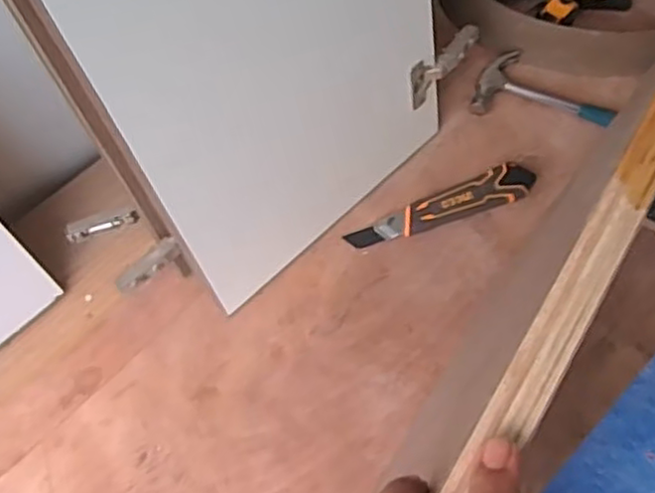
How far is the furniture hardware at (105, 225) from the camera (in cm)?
72.0
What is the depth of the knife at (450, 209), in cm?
82.1
